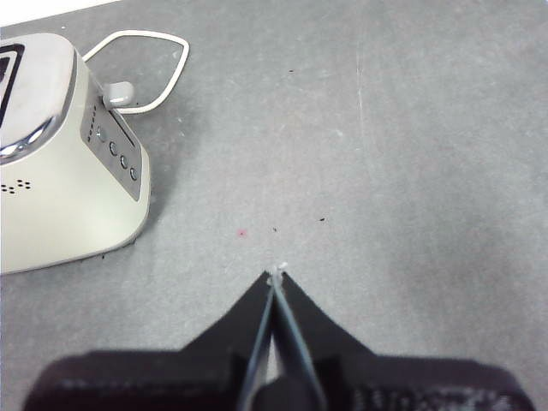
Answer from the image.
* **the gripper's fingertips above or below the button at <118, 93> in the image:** Below.
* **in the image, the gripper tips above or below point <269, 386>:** Above.
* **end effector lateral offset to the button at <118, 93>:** 15.0 cm to the left.
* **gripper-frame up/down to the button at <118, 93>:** 3.8 cm up.
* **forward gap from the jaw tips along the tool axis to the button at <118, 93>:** 25.8 cm.
